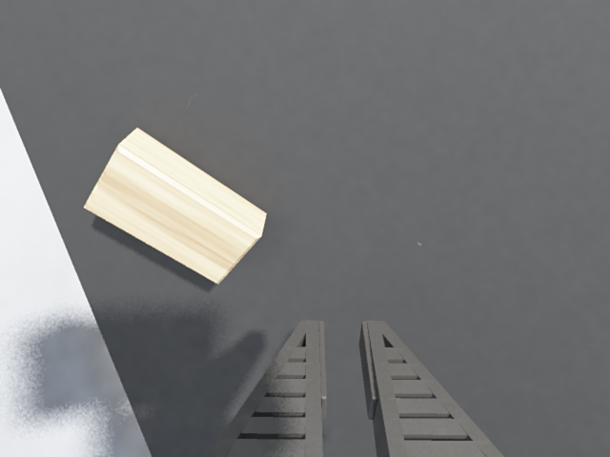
(1) At what distance from the camera does the block seen at (175, 207) appear?
Options: 1156 mm | 254 mm | 542 mm | 119 mm
Solution: 119 mm
(2) Looking at this photo, would you say the point at (573, 234) is nearer to the camera than the point at (128, 181)?
Options: Yes | No
Solution: No
(3) depth from camera for the point at (466, 39)
Options: 106 mm | 58 mm
Solution: 106 mm
(4) I need to know which of the point at (332, 264) and the point at (213, 138) is farther from the camera.
Options: the point at (213, 138) | the point at (332, 264)
Solution: the point at (332, 264)
(5) What is the distance between the camera and the point at (561, 255)?
Options: 143 mm | 217 mm
Solution: 143 mm
